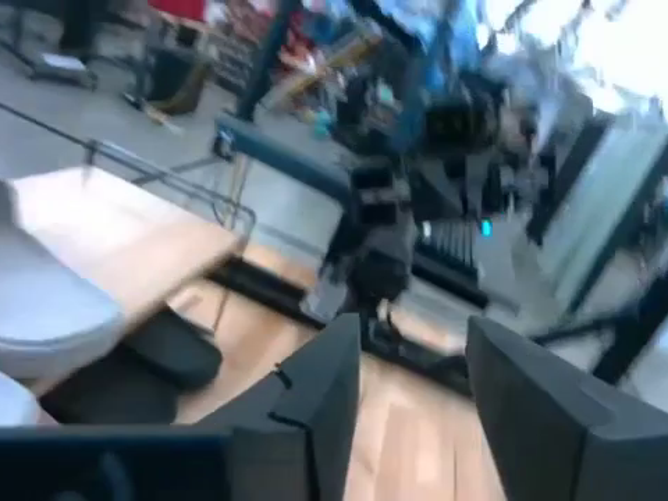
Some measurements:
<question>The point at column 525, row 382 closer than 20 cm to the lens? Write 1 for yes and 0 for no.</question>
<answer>1</answer>
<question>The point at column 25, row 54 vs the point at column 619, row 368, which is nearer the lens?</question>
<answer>point at column 619, row 368</answer>
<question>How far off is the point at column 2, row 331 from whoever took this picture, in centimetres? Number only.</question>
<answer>30.4</answer>
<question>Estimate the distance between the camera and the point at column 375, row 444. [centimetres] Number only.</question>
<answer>51.8</answer>
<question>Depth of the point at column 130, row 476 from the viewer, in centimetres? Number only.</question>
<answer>3.7</answer>
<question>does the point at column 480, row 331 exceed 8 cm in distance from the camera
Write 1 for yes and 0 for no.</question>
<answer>1</answer>
